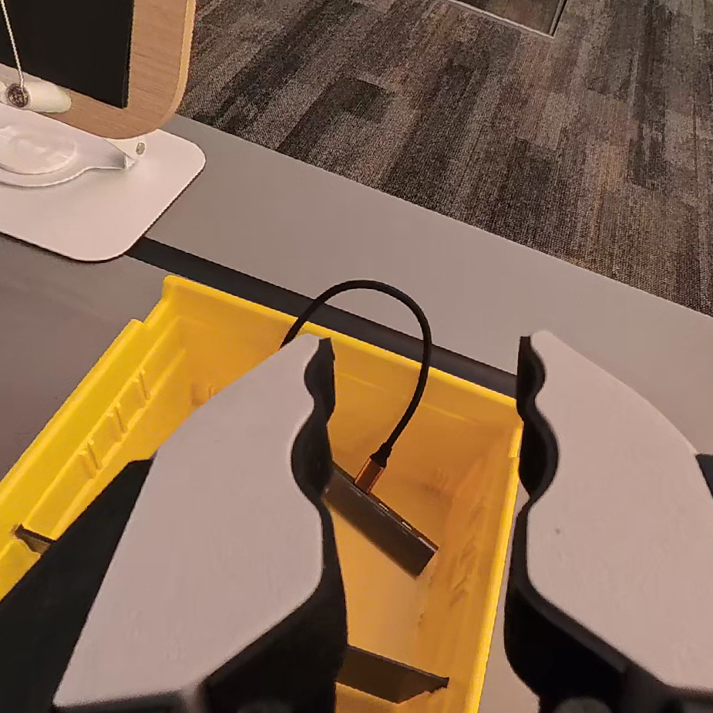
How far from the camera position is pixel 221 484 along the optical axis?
9.1 centimetres

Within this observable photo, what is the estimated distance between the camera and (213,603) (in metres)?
0.07

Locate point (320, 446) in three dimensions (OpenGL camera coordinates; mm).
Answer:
(-5, -15, -104)

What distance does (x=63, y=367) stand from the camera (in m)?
0.43

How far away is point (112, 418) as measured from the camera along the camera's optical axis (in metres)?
0.33

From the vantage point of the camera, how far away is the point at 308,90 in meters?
1.99

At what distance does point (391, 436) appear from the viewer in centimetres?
36.4

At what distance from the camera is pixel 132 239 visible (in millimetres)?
503

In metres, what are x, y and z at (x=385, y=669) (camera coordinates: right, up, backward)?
(0.015, -0.145, -0.280)

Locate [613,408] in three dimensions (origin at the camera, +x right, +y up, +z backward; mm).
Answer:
(43, -9, -99)

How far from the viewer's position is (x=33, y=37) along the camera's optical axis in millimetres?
365

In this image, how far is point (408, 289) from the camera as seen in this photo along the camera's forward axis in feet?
1.70
